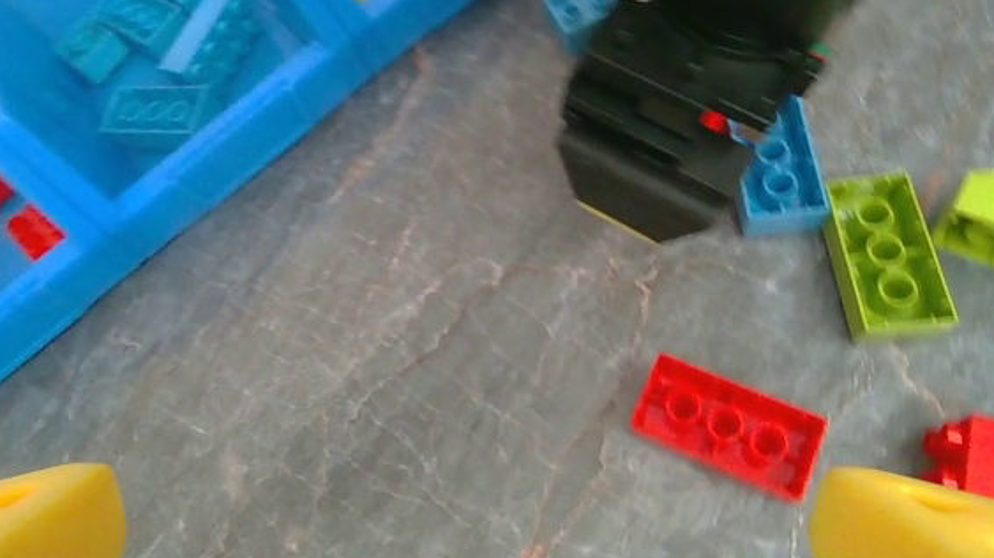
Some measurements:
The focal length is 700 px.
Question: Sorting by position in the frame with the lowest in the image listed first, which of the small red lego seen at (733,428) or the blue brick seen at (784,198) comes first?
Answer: The small red lego

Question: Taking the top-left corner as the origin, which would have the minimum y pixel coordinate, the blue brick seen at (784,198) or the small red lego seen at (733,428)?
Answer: The blue brick

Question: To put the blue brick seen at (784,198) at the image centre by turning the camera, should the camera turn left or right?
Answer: Right

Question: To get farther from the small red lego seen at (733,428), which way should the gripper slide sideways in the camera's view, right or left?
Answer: Left

